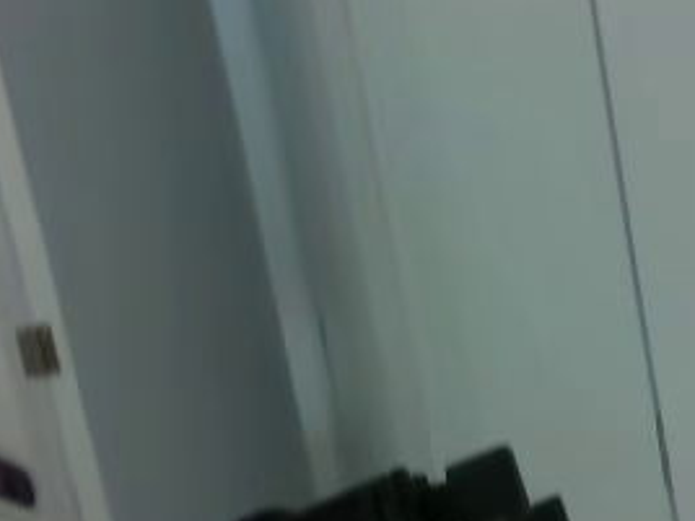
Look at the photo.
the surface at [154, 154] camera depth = 1366 millimetres
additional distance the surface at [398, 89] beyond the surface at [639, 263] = 333 millimetres
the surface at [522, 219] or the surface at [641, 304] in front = the surface at [641, 304]
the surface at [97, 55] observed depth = 1304 millimetres
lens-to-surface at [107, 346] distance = 1238 millimetres
